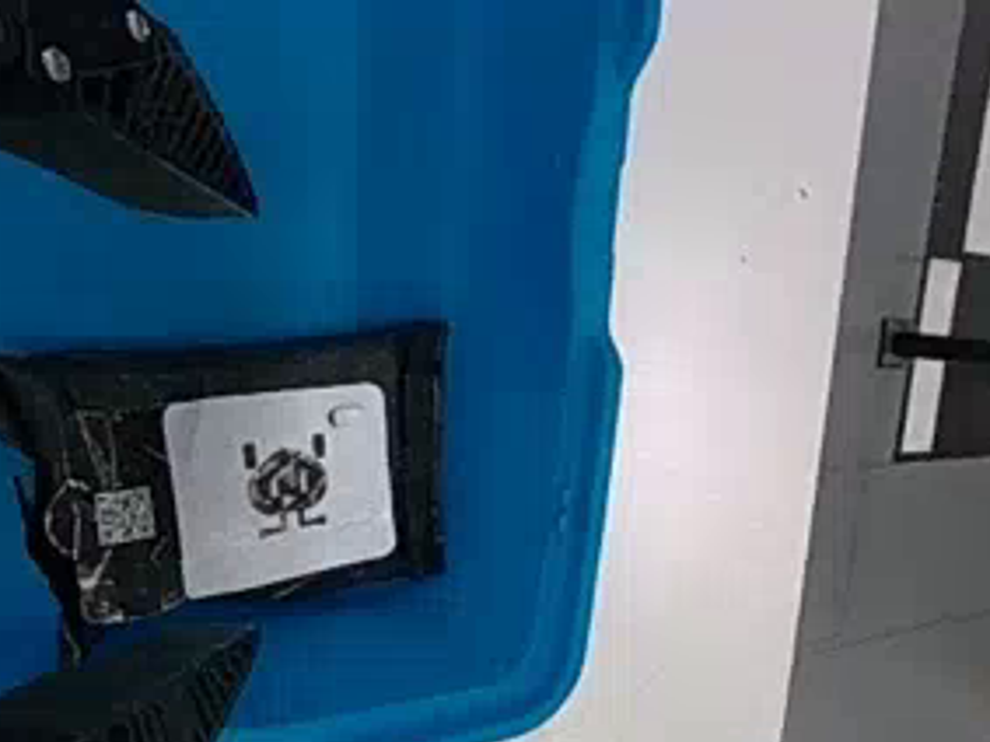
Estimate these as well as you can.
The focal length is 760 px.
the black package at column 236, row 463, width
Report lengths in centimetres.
It's about 6.9 cm across.
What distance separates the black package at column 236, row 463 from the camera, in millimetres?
Roughly 215 mm from the viewpoint.
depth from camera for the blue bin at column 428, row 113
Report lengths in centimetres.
Somewhere near 25.6 cm.
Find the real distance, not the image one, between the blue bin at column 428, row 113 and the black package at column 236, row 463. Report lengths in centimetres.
13.2 cm
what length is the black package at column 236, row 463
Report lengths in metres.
About 0.119 m.
